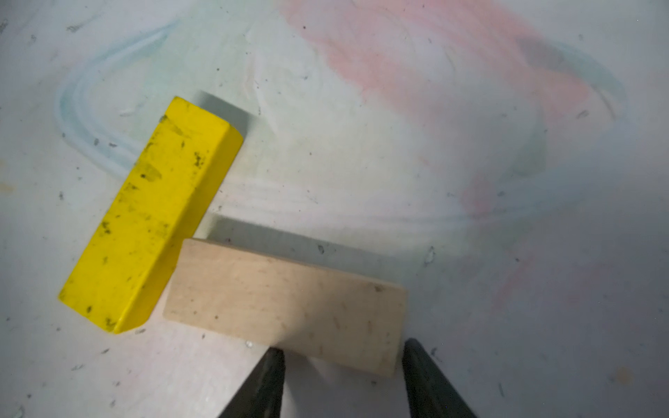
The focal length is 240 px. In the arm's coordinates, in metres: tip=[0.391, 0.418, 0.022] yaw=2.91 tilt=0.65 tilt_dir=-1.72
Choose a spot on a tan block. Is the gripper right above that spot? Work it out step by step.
Tan block: pixel (286, 300)
Going straight down, the gripper lands at: (338, 349)
Gap right in the picture ≈ -0.019 m
Gap up in the picture ≈ 0.019 m
Picture right, in the arm's axes = (cos(yaw), sin(yaw)) = (cos(2.91), sin(2.91)) = (-0.973, 0.230)
Picture up, in the arm's axes = (-sin(yaw), cos(yaw)) = (-0.230, -0.973)
Move = gap right × picture right + gap up × picture up = -0.019 × (-0.973, 0.230) + 0.019 × (-0.230, -0.973) = (0.014, -0.023) m
Target = tip + move = (0.391, 0.418) + (0.014, -0.023) = (0.405, 0.395) m
Length of the move = √(0.014² + (-0.023)²) = 0.027 m
Lined up (within 0.02 m)? 0.027 ≥ 0.02, so no
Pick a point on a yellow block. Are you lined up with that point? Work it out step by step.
Yellow block: pixel (152, 217)
Going straight down, the gripper lands at: (338, 349)
Gap right in the picture ≈ -0.077 m
Gap up in the picture ≈ 0.049 m
Picture right, in the arm's axes = (cos(yaw), sin(yaw)) = (cos(2.91), sin(2.91)) = (-0.973, 0.230)
Picture up, in the arm's axes = (-sin(yaw), cos(yaw)) = (-0.230, -0.973)
Move = gap right × picture right + gap up × picture up = -0.077 × (-0.973, 0.230) + 0.049 × (-0.230, -0.973) = (0.064, -0.065) m
Target = tip + move = (0.391, 0.418) + (0.064, -0.065) = (0.455, 0.353) m
Length of the move = √(0.064² + (-0.065)²) = 0.091 m
Lined up (within 0.02 m)? 0.091 ≥ 0.02, so no
